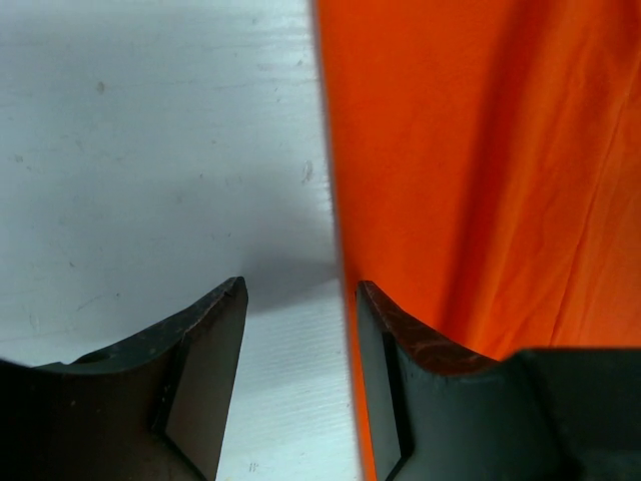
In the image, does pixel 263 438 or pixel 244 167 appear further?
pixel 263 438

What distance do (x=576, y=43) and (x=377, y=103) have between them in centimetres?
7.7

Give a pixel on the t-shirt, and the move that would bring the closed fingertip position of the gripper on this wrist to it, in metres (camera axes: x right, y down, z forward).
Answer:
(481,170), offset (0.072, -0.046, 0.006)

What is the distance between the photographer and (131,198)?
0.13 m

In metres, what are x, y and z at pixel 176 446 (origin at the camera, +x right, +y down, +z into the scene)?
(-0.028, 0.041, 0.080)

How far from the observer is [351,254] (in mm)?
160

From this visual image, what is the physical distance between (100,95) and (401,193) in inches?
4.25

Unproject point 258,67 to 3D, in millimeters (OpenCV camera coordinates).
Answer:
(-17, -57, 126)

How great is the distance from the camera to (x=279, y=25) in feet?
0.40

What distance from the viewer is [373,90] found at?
0.14m

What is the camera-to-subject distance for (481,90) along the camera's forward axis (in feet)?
0.47

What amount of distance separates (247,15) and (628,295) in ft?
0.73

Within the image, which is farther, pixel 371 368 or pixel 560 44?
pixel 560 44

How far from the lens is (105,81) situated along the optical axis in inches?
4.65

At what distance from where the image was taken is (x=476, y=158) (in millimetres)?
153

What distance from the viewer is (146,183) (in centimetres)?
13.2

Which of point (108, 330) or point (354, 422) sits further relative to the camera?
point (354, 422)

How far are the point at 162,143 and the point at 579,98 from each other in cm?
15.5
